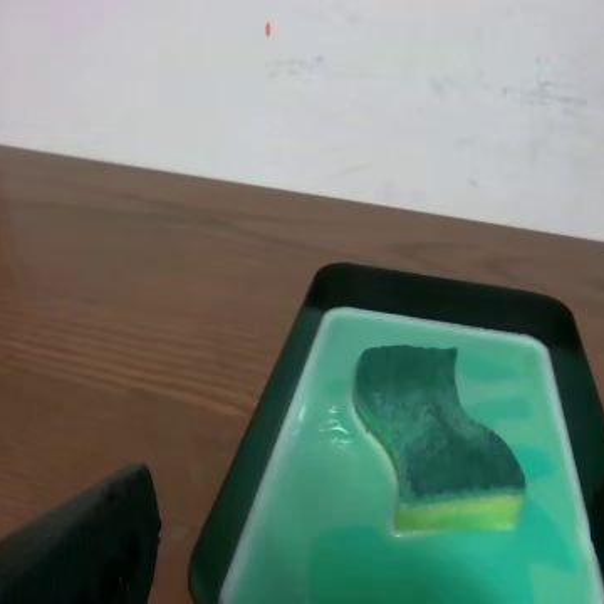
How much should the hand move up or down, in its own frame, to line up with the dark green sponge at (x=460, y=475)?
Down by 14.2 centimetres

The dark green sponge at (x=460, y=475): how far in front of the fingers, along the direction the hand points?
15.3 centimetres

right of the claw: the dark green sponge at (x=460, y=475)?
Yep

